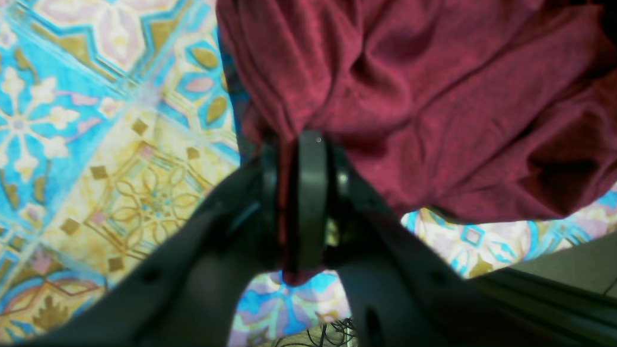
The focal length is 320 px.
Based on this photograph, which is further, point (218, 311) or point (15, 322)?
point (15, 322)

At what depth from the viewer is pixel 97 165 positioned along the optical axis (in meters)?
0.18

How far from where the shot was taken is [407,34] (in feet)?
0.59

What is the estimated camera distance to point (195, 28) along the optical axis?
0.20 metres

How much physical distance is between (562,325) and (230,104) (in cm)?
34.1

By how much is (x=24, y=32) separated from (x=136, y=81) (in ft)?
0.23

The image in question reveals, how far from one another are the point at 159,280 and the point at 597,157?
0.22 meters

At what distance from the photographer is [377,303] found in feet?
0.25

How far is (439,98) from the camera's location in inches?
7.18

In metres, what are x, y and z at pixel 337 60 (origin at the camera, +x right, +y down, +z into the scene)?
(0.014, -0.055, 0.158)

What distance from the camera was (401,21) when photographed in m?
0.18

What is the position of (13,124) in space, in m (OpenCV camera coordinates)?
(-0.165, -0.028, 0.176)

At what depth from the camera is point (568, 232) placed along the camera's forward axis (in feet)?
0.72

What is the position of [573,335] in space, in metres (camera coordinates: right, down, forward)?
(0.229, 0.140, 0.278)

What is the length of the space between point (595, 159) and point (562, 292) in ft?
0.73

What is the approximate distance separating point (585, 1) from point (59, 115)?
0.34 meters

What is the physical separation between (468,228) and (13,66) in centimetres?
29.0

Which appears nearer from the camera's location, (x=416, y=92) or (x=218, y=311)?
(x=218, y=311)

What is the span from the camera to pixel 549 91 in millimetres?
192

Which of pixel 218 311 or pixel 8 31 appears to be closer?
pixel 218 311

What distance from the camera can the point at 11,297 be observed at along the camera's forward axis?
16.8 centimetres
